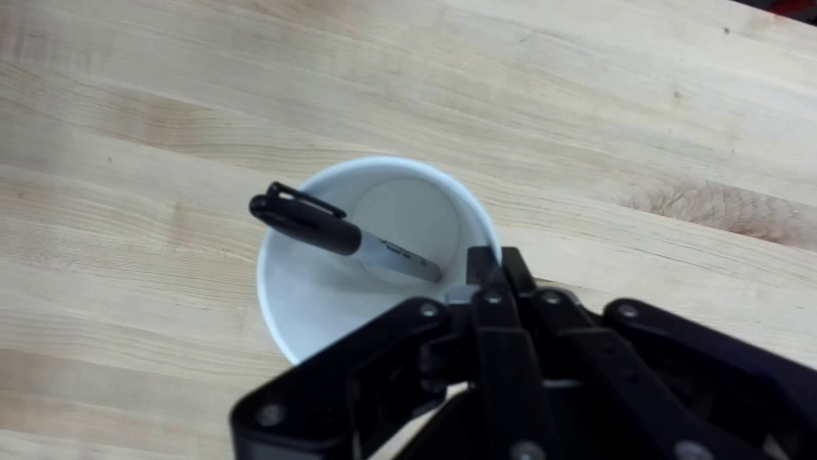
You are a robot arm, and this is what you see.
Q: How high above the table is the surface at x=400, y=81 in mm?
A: 0
